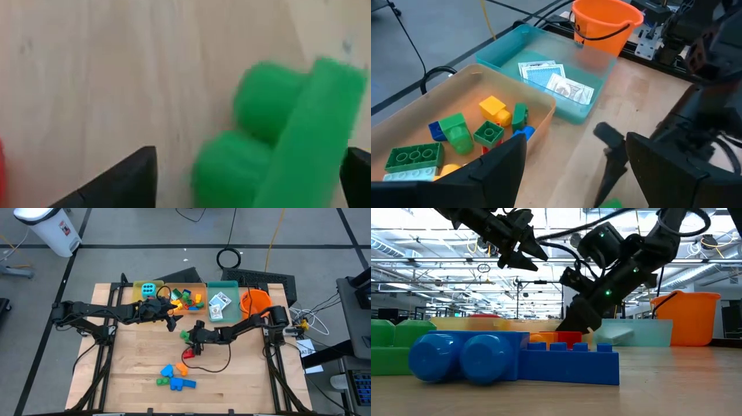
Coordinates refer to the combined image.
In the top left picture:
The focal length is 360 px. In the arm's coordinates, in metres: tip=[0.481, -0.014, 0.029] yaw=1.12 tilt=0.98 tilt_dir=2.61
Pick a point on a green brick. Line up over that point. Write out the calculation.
Green brick: pixel (277, 160)
Going straight down, the gripper lands at: (252, 162)
Gap right in the picture ≈ 0.004 m
Gap up in the picture ≈ -0.005 m
Picture right, in the arm's axes = (cos(yaw), sin(yaw)) = (cos(1.12), sin(1.12)) = (0.436, 0.900)
Picture up, in the arm's axes = (-sin(yaw), cos(yaw)) = (-0.900, 0.436)
Move = gap right × picture right + gap up × picture up = 0.004 × (0.436, 0.900) + (-0.005) × (-0.900, 0.436) = (0.006, 0.001) m
New position = tip + move = (0.481, -0.014) + (0.006, 0.001) = (0.487, -0.013) m
Length of the move = √(0.006² + 0.001²) = 0.006 m
Lined up to begin with (within 0.02 m)? 0.006 < 0.02, so yes
